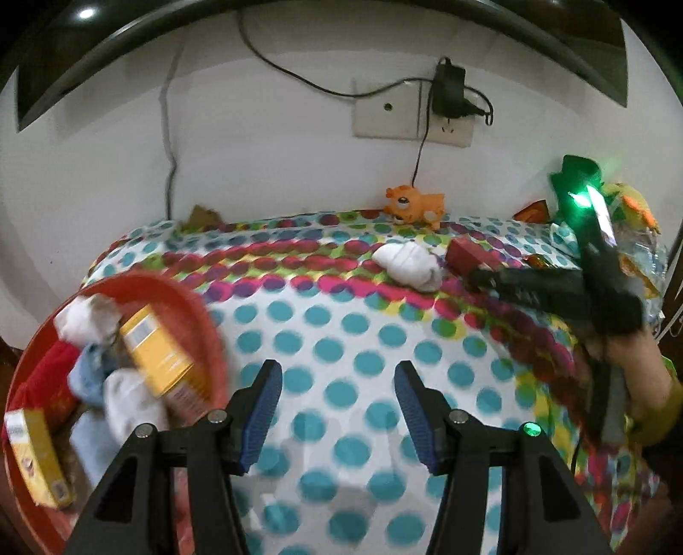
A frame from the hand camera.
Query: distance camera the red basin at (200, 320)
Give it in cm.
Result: 18.1 centimetres
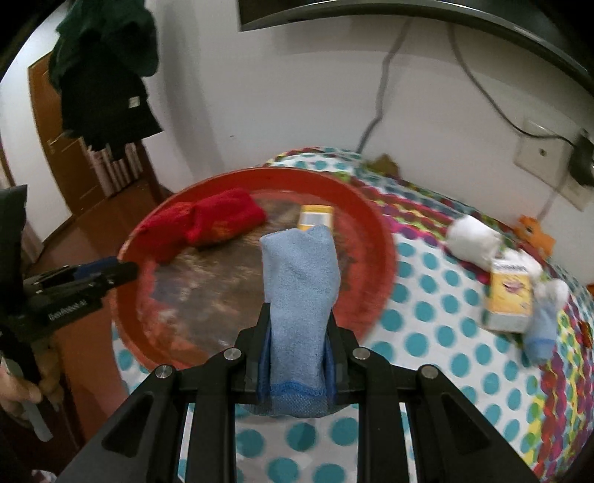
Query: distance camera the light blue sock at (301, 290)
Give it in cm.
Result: 10.1 centimetres
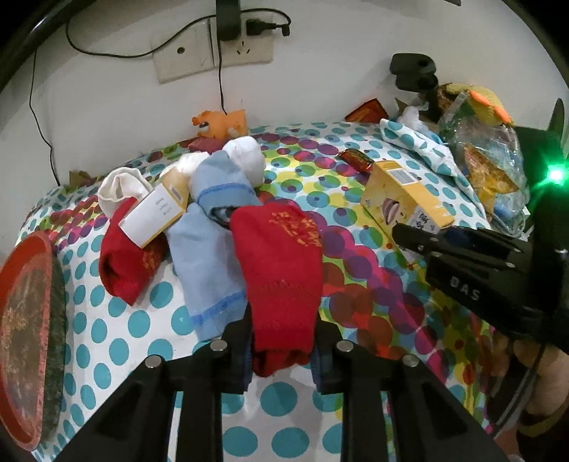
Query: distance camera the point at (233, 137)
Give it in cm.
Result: 27.9 centimetres
